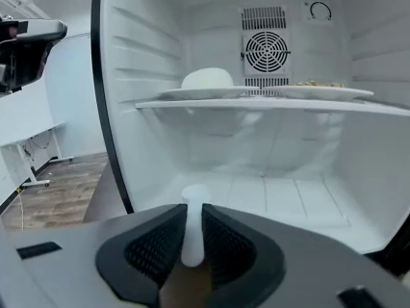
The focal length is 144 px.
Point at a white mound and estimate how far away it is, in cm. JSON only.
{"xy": [207, 80], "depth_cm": 19.2}
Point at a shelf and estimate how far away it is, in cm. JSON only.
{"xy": [275, 104], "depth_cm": 12.6}
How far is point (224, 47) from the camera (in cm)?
27.5
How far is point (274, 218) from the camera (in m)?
0.182
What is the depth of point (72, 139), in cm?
238.6
